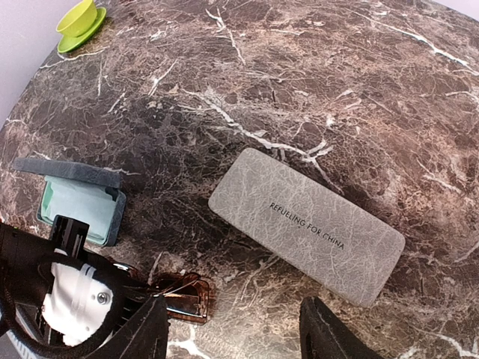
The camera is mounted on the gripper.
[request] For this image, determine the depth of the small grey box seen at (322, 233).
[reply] Close to 18.4 cm.
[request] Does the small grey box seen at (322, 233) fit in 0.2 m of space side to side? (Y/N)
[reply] Y.
